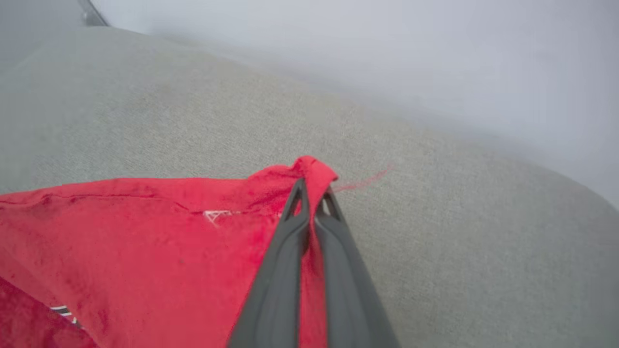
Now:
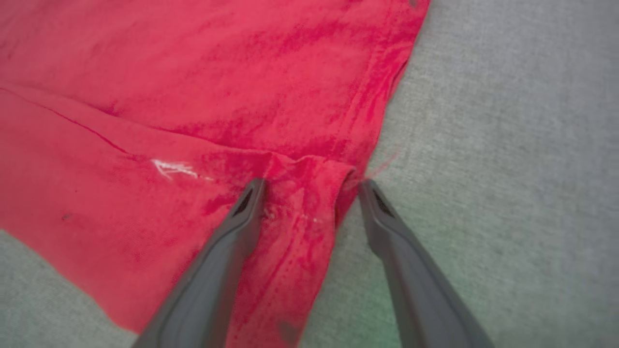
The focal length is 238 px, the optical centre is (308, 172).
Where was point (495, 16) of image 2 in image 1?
[410, 217]
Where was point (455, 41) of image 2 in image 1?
[388, 234]
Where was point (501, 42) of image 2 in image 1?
[411, 235]
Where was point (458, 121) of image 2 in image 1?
[384, 281]
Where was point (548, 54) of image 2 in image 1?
[434, 242]
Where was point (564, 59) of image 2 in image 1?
[442, 245]
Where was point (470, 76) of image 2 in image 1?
[392, 255]
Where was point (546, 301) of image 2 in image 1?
out of view
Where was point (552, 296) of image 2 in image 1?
out of view
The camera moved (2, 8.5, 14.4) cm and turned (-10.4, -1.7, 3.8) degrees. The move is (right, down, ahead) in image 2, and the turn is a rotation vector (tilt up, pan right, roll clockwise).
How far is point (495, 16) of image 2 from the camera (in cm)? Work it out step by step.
Match in image 1: (410, 217)
Lens distortion: too large to triangulate
Depth by eye ~ 13.1 cm
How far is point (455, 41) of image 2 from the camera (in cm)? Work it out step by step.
Match in image 1: (388, 234)
Lens distortion: small
With the camera's turn undone = (388, 234) rotated by (10.4, 1.7, -3.8) degrees = (396, 184)
Parallax in y = 184 - 41 = 143 px
Pixels from centre = 184 - 172 = 12 px
Depth = (focal length * move down - pixels from centre * move ahead) / parallax = (238 * 8.5 - 12 * 14.4) / 143 = (2023 - 172.8) / 143 = 1850.2 / 143 = 12.9 cm
